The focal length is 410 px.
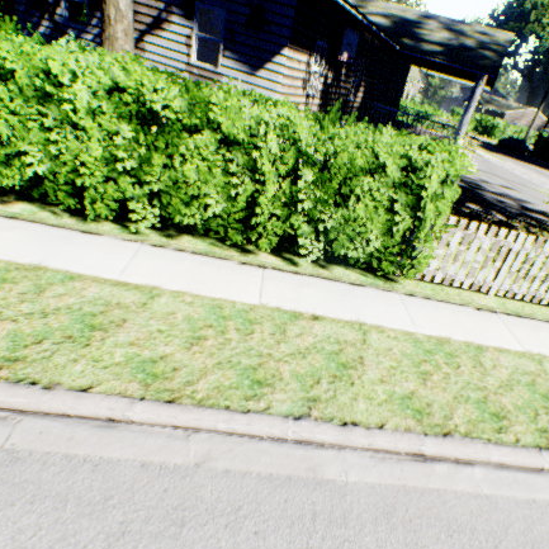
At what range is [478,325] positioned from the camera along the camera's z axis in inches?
239

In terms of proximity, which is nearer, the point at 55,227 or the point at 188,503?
the point at 188,503

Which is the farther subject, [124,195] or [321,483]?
[124,195]

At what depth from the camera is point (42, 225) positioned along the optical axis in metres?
6.15

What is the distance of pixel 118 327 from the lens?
4.37 m

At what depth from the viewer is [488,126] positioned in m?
64.8

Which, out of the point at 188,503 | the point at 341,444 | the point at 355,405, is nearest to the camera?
the point at 188,503

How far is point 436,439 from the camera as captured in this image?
3.67m

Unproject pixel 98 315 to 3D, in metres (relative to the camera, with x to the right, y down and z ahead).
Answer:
(-1.84, 0.46, 4.51)

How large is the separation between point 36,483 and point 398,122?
1251 inches

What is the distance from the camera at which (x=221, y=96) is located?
623cm

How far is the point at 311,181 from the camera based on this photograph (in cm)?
632

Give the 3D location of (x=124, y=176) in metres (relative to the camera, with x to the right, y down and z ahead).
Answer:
(-2.12, -1.36, 6.37)

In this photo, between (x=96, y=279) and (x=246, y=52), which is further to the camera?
(x=246, y=52)

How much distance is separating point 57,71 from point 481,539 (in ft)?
22.9

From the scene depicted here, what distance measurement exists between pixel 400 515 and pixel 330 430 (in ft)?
2.99

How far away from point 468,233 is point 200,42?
2212cm

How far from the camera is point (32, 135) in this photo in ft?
20.2

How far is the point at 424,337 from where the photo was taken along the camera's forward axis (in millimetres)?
5375

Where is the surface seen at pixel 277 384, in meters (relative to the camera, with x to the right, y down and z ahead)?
(0.04, 1.12, 4.00)

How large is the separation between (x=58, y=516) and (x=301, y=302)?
12.0 ft

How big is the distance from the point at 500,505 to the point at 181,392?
305 centimetres

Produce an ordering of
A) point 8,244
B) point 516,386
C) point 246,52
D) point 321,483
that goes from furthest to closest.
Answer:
point 246,52
point 8,244
point 516,386
point 321,483
